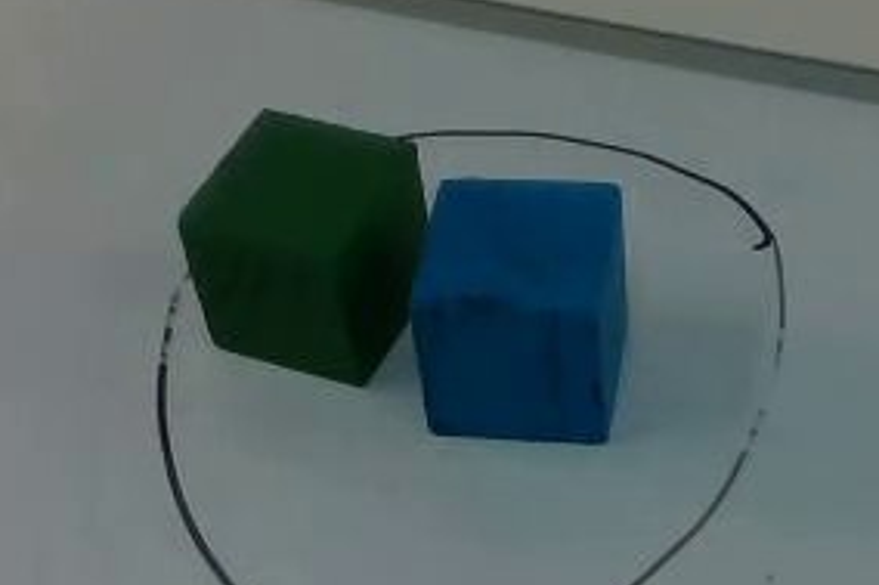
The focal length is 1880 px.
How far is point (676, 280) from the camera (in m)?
0.537
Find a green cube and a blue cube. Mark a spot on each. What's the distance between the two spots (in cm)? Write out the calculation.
Green cube: pixel (301, 233), depth ~ 48.6 cm
Blue cube: pixel (521, 295), depth ~ 46.2 cm
Difference across the image ~ 6.0 cm
Depth difference = 48.6 - 46.2 = 2.4 cm
Straight-line distance = sqrt(difference across the image**2 + depth difference**2) = sqrt(6.0**2 + 2.4**2) = 6.5 cm
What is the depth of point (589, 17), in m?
0.629
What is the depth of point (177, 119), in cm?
60.2
